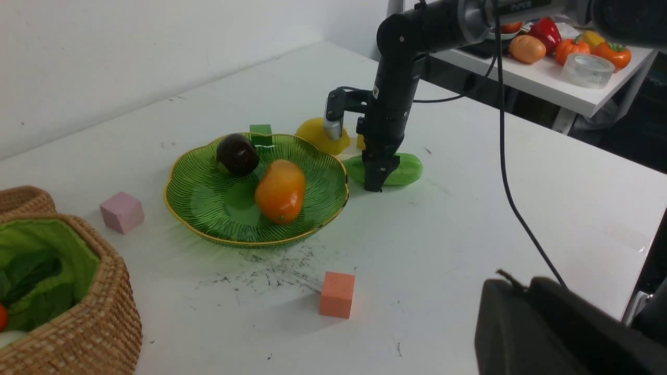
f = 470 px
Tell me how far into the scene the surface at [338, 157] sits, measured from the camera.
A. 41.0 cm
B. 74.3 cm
B
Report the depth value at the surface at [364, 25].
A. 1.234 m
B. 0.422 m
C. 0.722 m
A
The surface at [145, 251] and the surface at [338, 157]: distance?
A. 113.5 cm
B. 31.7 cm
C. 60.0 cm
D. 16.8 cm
B
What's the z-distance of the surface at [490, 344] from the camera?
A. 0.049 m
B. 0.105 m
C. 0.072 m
B
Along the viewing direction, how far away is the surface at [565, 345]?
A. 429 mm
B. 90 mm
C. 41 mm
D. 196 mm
B
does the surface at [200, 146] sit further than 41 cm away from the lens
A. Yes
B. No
A
